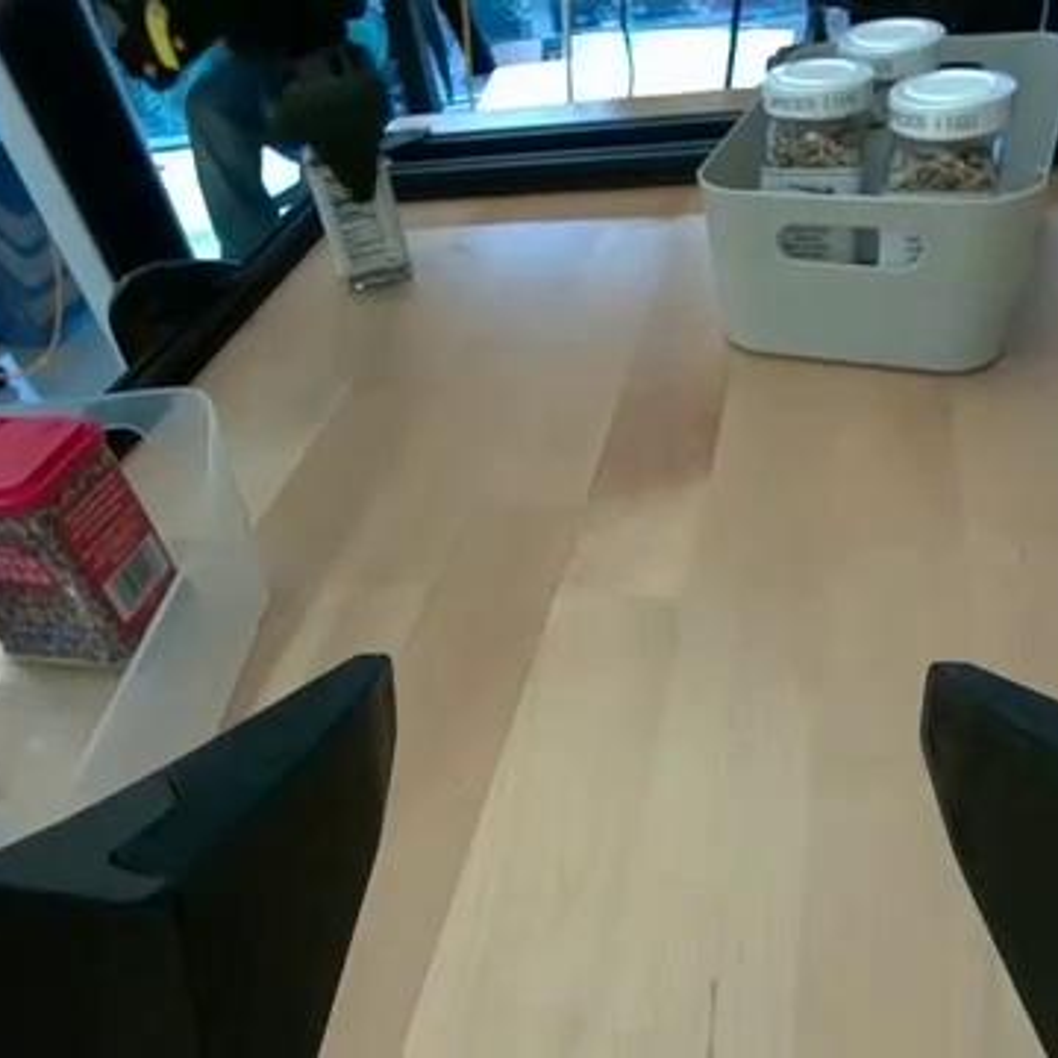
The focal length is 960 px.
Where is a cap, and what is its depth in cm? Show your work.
Pixel: (947, 104)
Edges: (889, 104), (1012, 104)
Size in pixels = 1012 - 889 = 123 px
Physical size: about 4.3 cm
Distance = focal length * physical size / size in pixels = 960 * 4.3 / 123 = 33.6 cm
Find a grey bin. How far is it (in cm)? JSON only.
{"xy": [856, 312], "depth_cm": 39.9}
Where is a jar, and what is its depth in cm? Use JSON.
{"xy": [818, 89], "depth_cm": 38.0}
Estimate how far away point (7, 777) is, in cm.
32.3
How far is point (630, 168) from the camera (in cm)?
60.5
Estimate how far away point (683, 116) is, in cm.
63.8
